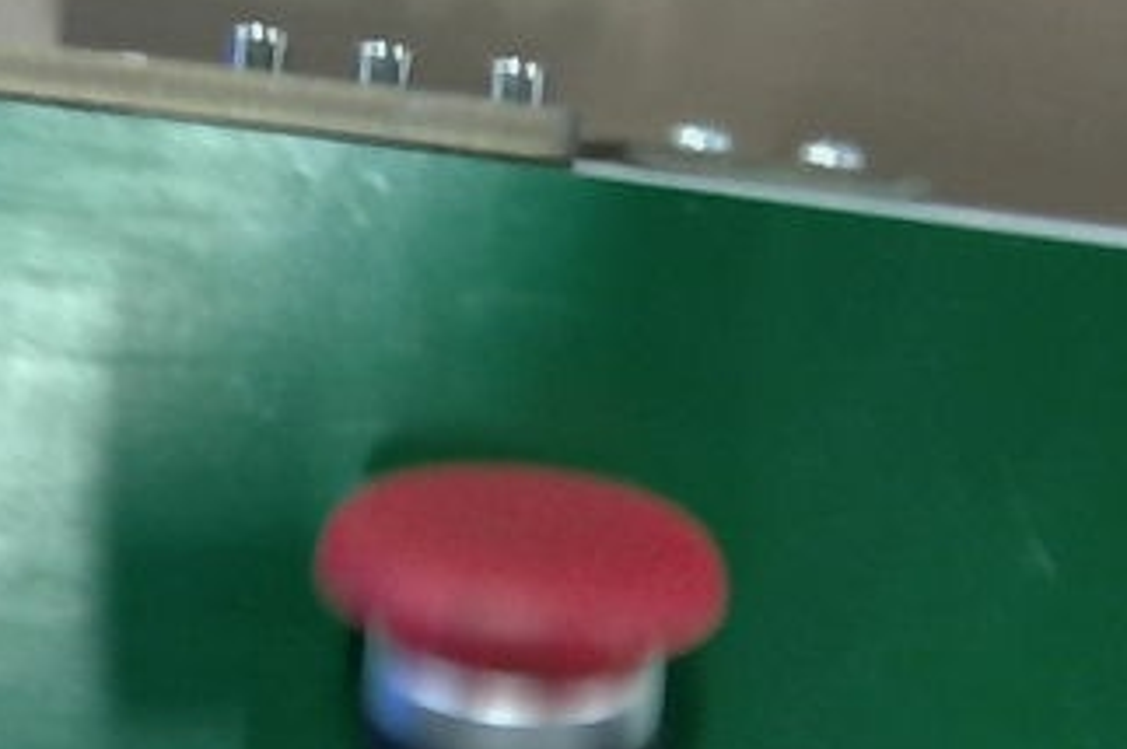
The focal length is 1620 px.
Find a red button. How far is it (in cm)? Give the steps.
Pixel: (477, 565)
Edges: (323, 539), (724, 599)
Size in the image = sqrt((724 - 323)^2 + (599 - 539)^2) = 405 px
Real size: about 3.9 cm
Depth = focal length * real size / size in the image = 1620 * 3.9 / 405 = 15.6 cm
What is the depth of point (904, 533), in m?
0.181
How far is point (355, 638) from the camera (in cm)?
18.1
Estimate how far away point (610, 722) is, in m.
0.143
